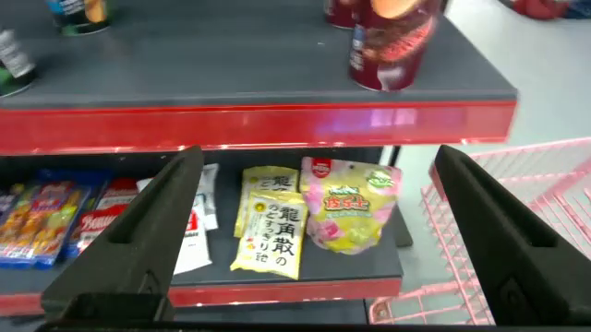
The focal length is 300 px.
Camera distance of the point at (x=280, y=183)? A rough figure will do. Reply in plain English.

It's about 710 mm away.

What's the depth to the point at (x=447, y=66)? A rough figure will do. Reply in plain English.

Roughly 304 mm.

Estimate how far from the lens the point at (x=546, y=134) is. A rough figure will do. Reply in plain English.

Looks like 1805 mm.

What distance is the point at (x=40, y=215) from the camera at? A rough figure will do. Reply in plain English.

It's about 648 mm away.

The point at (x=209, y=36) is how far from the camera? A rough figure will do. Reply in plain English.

370 mm.

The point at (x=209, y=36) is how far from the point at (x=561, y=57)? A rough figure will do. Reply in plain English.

roughly 3064 mm

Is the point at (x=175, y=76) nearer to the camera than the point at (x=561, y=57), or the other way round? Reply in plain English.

Pretty sure it's the point at (x=175, y=76).

